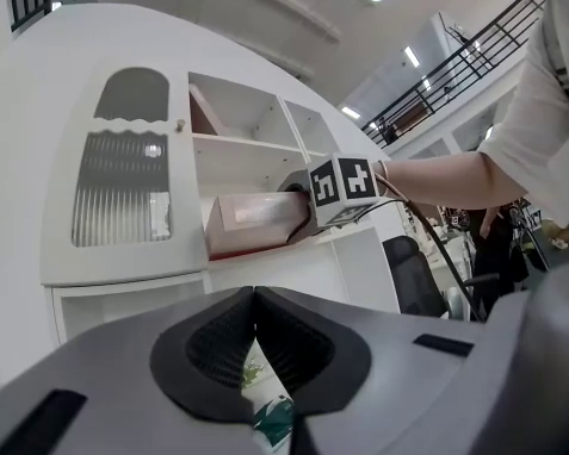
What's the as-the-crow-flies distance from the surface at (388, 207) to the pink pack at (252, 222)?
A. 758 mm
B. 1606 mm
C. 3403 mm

B

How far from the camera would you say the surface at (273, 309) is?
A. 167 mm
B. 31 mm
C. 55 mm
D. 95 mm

D

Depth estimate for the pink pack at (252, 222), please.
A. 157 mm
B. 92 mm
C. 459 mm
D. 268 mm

D

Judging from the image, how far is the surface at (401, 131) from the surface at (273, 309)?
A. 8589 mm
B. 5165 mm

B

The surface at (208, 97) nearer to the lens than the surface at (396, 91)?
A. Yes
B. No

A

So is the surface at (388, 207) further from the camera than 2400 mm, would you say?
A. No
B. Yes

A

